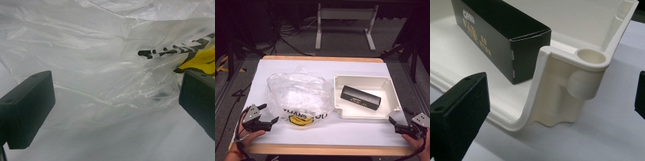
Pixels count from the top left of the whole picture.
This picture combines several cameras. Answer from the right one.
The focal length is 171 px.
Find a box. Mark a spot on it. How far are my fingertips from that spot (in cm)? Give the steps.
Where the fingertips would meet: pixel (561, 76), depth ≈ 11.2 cm
Box: pixel (500, 27), depth ≈ 16.8 cm
Forward = object depth - fingertip depth = 16.8 - 11.2 = 5.6 cm
Right of the fingertips ≈ -5.6 cm
Down from the fingertips ≈ -4.5 cm
Total distance = √(forward² + right² + down²) = √(5.6² + (-5.6)² + (-4.5)²) = 9.1 cm
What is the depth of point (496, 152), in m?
0.13
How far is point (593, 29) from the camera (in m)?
0.27
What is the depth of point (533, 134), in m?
0.14
